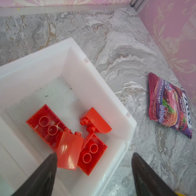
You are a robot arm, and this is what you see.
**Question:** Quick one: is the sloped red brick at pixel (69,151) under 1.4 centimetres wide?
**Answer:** no

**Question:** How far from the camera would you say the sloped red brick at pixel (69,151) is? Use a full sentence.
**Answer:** The sloped red brick at pixel (69,151) sits 5.5 inches from the camera.

